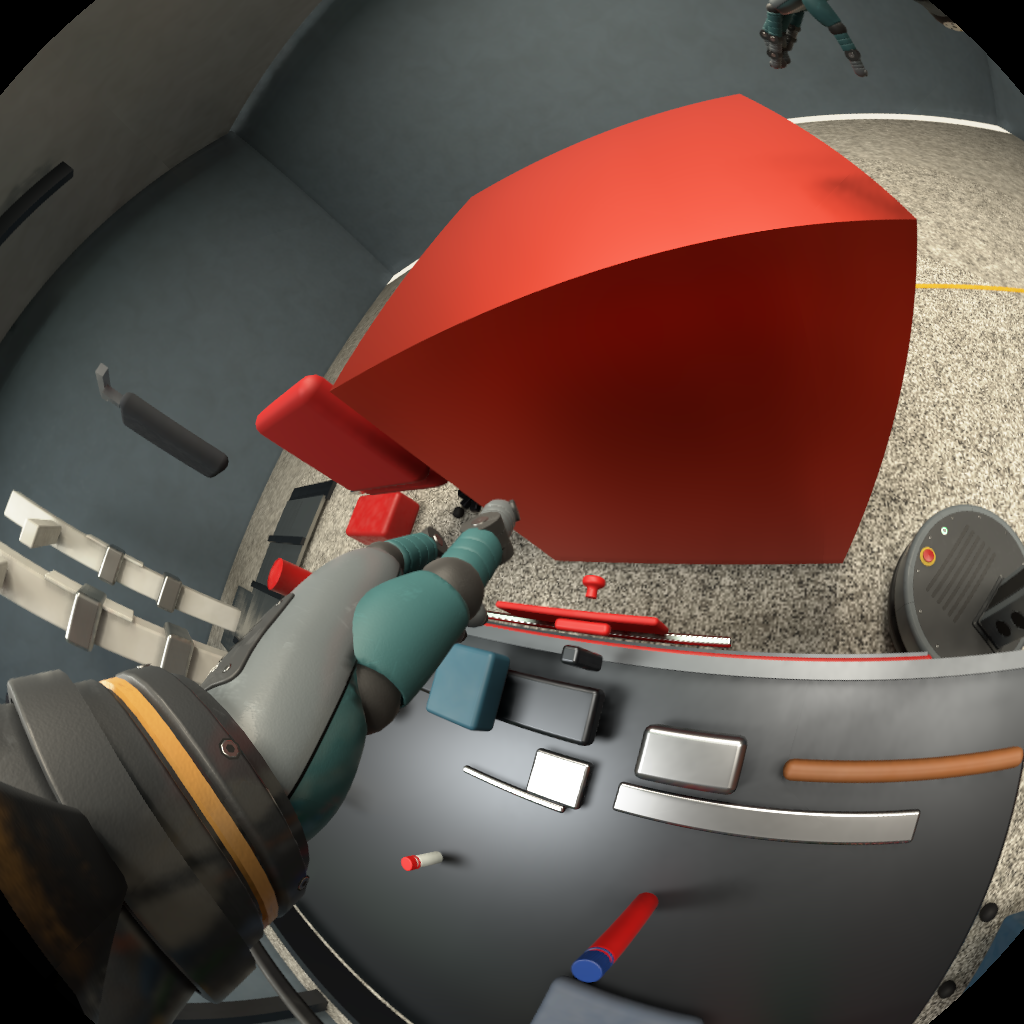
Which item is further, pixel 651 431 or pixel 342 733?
pixel 651 431

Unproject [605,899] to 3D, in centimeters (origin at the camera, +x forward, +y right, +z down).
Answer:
(23.4, 8.6, 35.6)

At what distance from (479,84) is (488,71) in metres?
0.22

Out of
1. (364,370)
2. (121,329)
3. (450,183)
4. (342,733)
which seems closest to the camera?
(342,733)

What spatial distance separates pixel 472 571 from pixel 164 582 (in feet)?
12.26

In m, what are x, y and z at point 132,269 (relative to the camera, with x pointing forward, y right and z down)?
(2.566, -4.603, -2.941)

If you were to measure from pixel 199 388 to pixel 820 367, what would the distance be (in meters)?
5.42

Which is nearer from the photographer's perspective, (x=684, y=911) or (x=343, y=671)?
(x=343, y=671)

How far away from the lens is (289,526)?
120.18 inches

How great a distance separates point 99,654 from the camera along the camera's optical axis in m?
2.45

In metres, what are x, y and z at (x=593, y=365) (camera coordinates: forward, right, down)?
(0.543, 0.118, -0.213)

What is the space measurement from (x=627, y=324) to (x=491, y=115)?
17.447 feet

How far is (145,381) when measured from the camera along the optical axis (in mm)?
3010

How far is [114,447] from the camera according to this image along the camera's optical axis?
2.76 m

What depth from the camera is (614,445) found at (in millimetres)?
714

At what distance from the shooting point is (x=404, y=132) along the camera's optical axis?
11.210 feet

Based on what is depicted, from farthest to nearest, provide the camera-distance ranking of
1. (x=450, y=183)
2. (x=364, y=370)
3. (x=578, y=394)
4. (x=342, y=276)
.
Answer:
(x=342, y=276), (x=450, y=183), (x=364, y=370), (x=578, y=394)

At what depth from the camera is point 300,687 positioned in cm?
6.8

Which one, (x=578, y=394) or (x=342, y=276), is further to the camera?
(x=342, y=276)

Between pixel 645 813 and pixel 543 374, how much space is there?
579 mm

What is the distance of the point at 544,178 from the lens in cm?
76.5

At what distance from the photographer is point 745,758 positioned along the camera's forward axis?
245mm

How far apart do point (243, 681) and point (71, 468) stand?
5174mm
